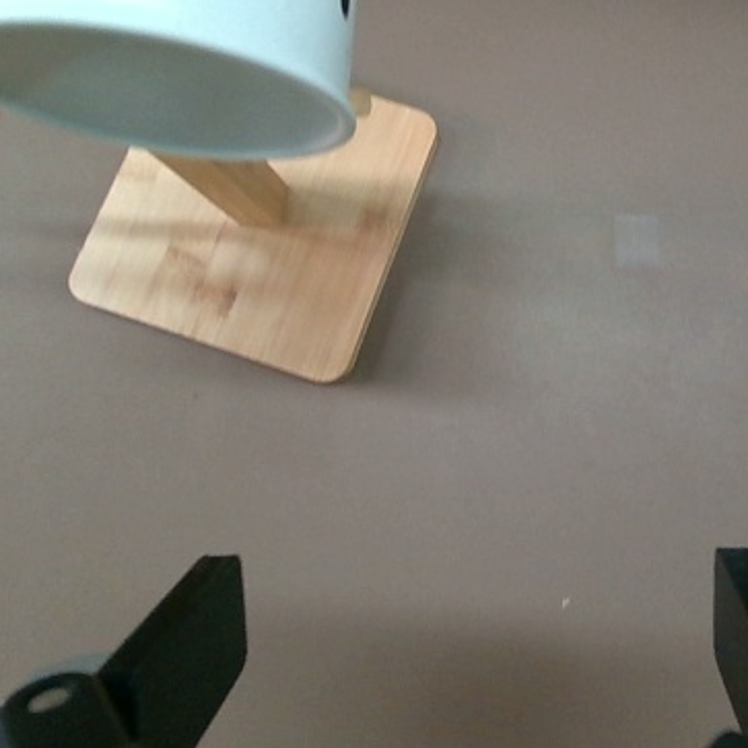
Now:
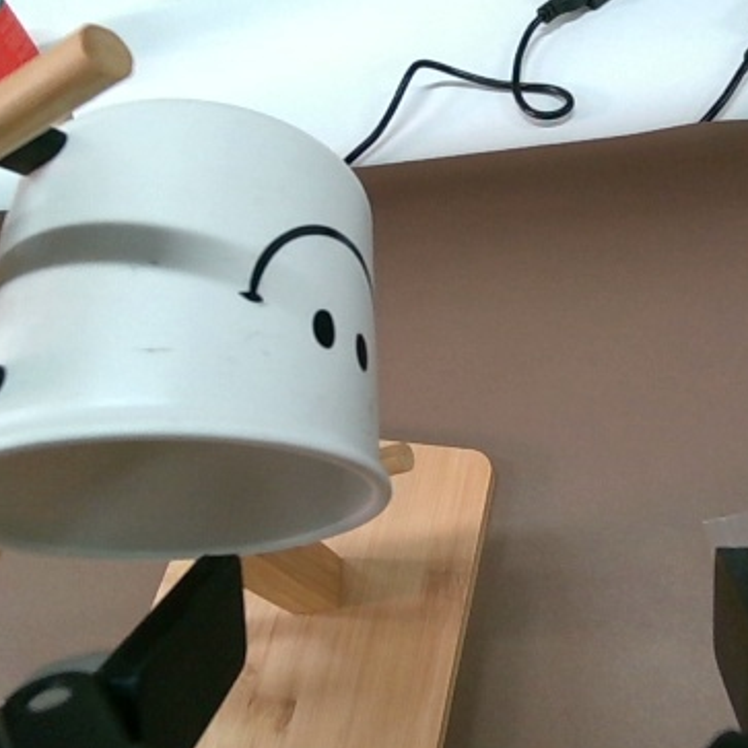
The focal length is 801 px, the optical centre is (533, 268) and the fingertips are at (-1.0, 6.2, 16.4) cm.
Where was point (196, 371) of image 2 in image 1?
out of view
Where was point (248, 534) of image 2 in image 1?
[220, 140]
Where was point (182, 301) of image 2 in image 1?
out of view
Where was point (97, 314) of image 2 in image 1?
out of view
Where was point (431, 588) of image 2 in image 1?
[366, 225]
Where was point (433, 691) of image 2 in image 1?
[356, 307]
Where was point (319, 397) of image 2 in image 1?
[305, 34]
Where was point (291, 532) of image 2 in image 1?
[258, 146]
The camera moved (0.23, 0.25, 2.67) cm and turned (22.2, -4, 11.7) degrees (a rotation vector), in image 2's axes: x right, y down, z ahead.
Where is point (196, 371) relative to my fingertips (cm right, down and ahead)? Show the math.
Same point in image 1: out of view, so can't triangulate
Depth by eye ≈ 14.9 cm
Right of the camera = (x - centre x) * depth / focal length = (196 - 533) * 14.9 / 801 = -6.3 cm
Down from the camera = (y - centre y) * depth / focal length = (371 - 268) * 14.9 / 801 = 1.9 cm
Offset = (right, down, depth) - fingertips = (-6.3, 1.9, 14.9) - (-1.0, 6.2, 16.4) = (-5.3, -4.3, -1.5) cm
Between the fingers? no
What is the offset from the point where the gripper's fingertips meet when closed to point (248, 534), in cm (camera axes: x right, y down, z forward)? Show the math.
Same point in image 1: (220, 140)
Lens distortion: small
With the camera's turn undone = (220, 140) rotated by (-22.2, 4, -11.7) degrees = (288, 514)
Parallax in x = 288 - 248 = 40 px
Pixels from centre = 288 - 533 = -245 px
Depth = (focal length * move right - pixels from centre * move ahead) / parallax = (801 * 0.23 - (-245) * 2.67) / 40 = (184.23 - (-654.15)) / 40 = 838.38 / 40 = 21.0 cm
Right of the camera = (x - centre x) * depth / focal length = (248 - 533) * 21.0 / 801 = -7.5 cm
Down from the camera = (y - centre y) * depth / focal length = (534 - 268) * 21.0 / 801 = 7.0 cm
Offset = (right, down, depth) - fingertips = (-7.5, 7.0, 21.0) - (-1.0, 6.2, 16.4) = (-6.5, 0.8, 4.6) cm
Between the fingers? no
